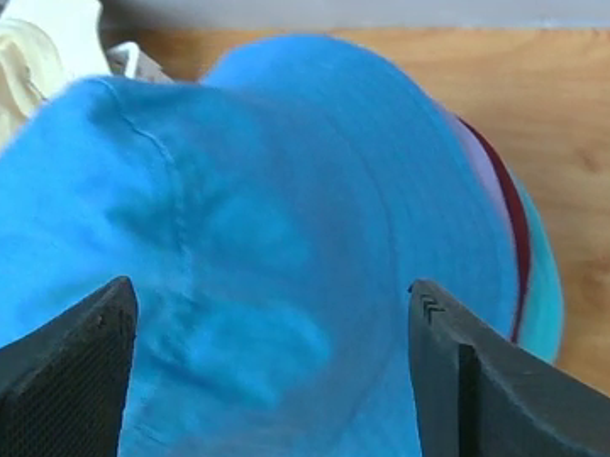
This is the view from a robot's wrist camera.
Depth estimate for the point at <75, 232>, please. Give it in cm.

23.6 cm

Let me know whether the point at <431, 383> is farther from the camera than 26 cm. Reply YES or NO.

NO

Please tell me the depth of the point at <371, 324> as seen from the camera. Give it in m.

0.264 m

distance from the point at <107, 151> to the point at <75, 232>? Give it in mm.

29 mm

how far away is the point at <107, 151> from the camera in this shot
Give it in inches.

9.5 in

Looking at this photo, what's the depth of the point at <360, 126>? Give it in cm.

30.1 cm

